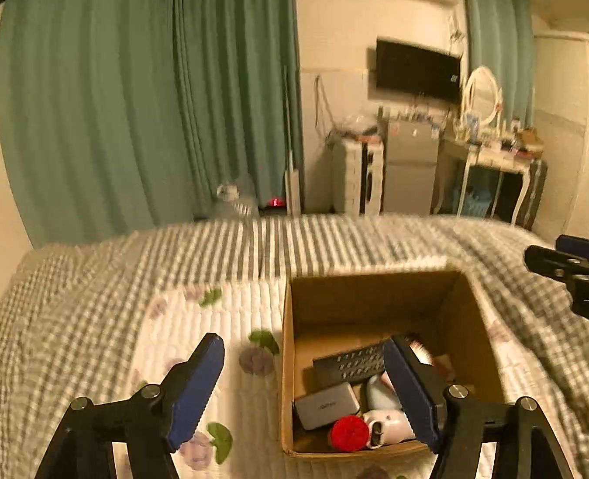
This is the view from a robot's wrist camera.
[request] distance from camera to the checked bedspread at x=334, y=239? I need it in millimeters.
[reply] 512 millimetres.
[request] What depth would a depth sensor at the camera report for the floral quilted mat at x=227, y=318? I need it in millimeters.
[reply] 374 millimetres.
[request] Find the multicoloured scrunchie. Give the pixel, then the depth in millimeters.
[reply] Not in frame.
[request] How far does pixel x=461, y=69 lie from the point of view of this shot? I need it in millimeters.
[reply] 1575 millimetres.
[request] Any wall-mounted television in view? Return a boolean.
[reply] True
